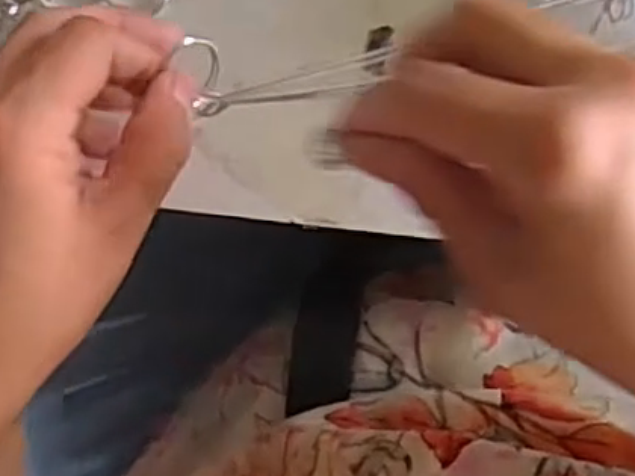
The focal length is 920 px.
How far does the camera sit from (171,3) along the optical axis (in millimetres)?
339

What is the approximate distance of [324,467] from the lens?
11.71 inches

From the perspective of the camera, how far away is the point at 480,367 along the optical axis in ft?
1.12

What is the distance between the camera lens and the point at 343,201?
1.109 ft

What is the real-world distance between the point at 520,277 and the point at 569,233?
0.060 feet

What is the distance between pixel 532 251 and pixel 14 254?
14.1cm

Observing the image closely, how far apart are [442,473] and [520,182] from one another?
100 millimetres

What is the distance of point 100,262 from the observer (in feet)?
0.90

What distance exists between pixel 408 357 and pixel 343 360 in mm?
24

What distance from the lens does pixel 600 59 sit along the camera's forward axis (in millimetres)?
217

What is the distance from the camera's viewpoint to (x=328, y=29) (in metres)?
0.34

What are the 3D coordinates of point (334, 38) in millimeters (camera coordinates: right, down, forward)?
(6, -73, 334)

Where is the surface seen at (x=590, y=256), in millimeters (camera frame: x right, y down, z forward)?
(61, 4, 213)

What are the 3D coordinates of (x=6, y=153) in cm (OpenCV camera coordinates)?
(-8.8, -2.4, 25.1)

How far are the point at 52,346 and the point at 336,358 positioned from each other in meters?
0.11

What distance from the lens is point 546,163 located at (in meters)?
0.21

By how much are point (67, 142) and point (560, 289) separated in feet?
0.46

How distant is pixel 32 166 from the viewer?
0.832ft
